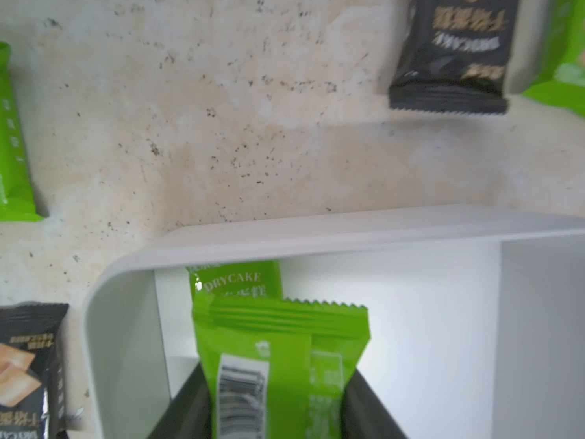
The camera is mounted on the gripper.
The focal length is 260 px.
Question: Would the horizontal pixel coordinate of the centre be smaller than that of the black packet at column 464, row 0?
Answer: Yes

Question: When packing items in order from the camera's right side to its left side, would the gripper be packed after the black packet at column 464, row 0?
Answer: Yes

